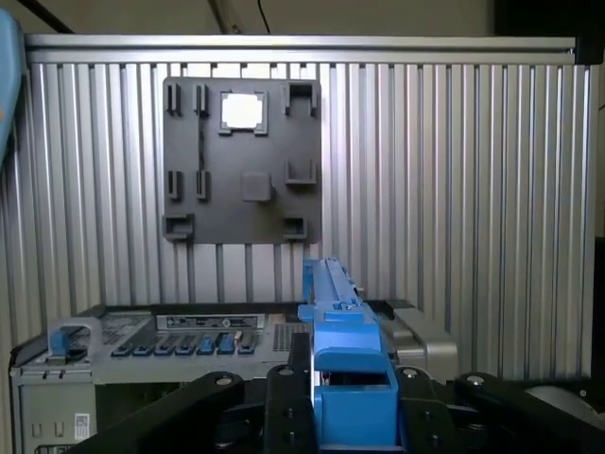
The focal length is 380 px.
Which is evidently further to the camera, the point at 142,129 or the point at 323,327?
the point at 142,129

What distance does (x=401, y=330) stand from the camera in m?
0.41

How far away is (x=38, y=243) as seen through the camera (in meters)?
0.48

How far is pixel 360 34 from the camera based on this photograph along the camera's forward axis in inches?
52.19

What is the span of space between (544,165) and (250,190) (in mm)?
430

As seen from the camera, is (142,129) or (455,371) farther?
(142,129)

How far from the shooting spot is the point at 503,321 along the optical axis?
21.03 inches

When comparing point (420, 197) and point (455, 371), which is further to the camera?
point (420, 197)

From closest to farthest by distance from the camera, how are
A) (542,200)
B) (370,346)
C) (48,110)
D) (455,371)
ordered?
(370,346)
(455,371)
(48,110)
(542,200)

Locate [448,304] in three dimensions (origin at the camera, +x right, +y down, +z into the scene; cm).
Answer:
(20.6, 10.1, 52.5)

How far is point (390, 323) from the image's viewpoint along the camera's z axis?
17.21 inches

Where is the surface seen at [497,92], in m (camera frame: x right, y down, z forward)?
(0.275, -0.197, 0.521)

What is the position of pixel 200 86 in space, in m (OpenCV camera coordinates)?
(-0.128, -0.184, 0.472)

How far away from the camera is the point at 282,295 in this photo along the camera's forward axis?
0.51 meters

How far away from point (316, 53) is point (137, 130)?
258 mm

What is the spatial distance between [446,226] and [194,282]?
0.35 m

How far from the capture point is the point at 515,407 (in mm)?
97

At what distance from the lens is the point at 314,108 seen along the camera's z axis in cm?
47.8

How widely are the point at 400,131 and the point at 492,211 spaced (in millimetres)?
171

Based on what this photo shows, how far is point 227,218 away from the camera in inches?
19.41

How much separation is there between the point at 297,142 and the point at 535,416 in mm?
439

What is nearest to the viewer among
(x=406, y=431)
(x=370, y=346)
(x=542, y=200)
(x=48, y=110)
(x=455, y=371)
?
(x=406, y=431)

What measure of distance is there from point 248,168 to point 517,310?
430 millimetres
